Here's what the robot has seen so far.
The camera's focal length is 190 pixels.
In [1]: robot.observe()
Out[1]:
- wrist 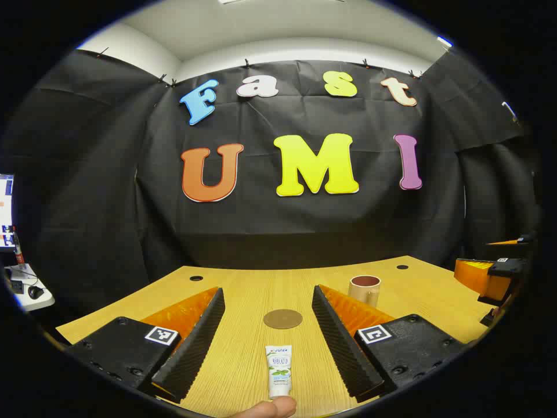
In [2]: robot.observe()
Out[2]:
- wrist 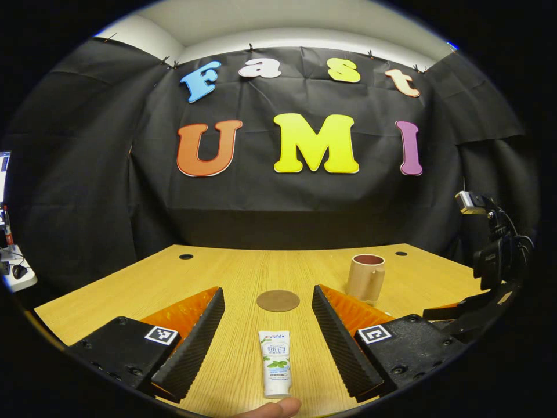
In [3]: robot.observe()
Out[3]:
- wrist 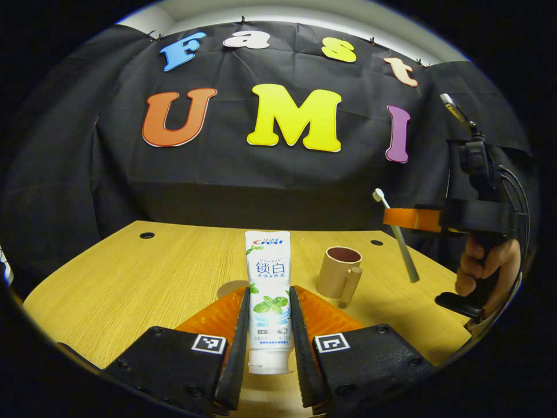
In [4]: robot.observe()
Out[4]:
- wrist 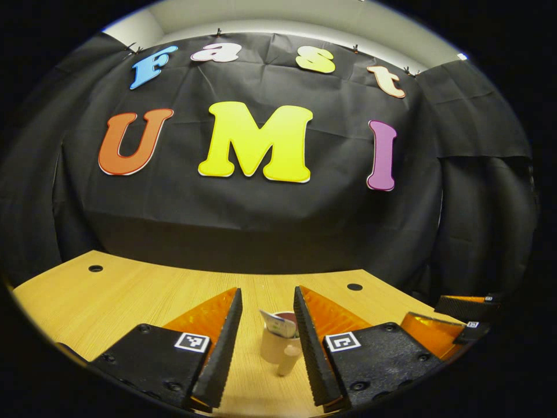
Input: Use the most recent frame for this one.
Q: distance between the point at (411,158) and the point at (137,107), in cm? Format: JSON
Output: {"result_cm": 108.5}
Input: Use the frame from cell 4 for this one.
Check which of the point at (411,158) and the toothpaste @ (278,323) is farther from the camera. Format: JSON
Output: {"result": "point at (411,158)"}
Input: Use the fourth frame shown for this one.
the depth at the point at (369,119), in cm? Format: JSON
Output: {"result_cm": 58.6}
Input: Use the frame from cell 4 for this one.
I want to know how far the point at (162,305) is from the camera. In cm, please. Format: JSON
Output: {"result_cm": 29.6}
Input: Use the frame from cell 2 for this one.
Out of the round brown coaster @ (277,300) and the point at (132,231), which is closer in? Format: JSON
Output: {"result": "round brown coaster @ (277,300)"}
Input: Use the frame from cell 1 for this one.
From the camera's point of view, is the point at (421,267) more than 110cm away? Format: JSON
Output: {"result": false}
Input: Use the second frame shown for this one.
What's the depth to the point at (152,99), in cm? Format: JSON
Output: {"result_cm": 58.0}
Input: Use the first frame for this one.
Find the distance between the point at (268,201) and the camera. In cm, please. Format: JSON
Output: {"result_cm": 72.8}
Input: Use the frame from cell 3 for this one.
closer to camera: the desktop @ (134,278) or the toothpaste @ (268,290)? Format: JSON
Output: {"result": "toothpaste"}
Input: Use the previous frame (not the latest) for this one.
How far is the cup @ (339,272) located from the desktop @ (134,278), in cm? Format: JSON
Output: {"result_cm": 40.0}
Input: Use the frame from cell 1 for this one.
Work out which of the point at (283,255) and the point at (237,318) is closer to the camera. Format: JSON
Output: {"result": "point at (237,318)"}
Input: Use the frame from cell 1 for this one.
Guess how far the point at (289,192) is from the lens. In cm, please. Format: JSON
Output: {"result_cm": 72.9}
